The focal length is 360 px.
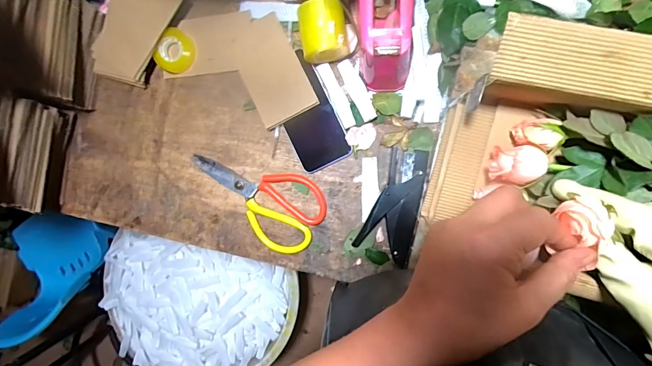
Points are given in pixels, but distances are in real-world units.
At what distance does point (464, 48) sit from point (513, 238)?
0.31m

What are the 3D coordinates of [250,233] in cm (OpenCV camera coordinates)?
(-10.8, 7.2, 52.3)

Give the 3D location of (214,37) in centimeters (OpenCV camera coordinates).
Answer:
(-15.9, -20.8, 51.4)

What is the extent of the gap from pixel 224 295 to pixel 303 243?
1.800 feet

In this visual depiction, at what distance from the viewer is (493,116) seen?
357mm

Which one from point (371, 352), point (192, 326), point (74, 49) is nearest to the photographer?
point (371, 352)

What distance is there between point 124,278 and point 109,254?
0.08m

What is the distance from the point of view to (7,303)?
1.44 m

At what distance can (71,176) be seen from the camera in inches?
21.22

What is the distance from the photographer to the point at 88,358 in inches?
57.48

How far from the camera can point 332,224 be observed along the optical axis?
0.51 meters

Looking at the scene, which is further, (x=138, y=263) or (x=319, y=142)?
(x=138, y=263)

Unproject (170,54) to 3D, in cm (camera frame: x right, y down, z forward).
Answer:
(-22.1, -18.2, 51.2)

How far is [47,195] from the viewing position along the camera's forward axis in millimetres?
511

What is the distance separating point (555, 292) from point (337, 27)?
361mm

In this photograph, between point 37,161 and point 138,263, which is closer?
point 37,161

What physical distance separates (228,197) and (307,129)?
151mm

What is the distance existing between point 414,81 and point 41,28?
45.8 cm

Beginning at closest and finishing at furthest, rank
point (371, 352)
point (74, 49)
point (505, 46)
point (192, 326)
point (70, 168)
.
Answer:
point (371, 352)
point (505, 46)
point (74, 49)
point (70, 168)
point (192, 326)

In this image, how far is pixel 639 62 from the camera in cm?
27.3

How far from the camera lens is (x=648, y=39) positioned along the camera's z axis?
0.880 feet

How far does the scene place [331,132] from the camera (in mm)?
491

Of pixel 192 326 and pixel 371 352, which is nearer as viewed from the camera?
pixel 371 352
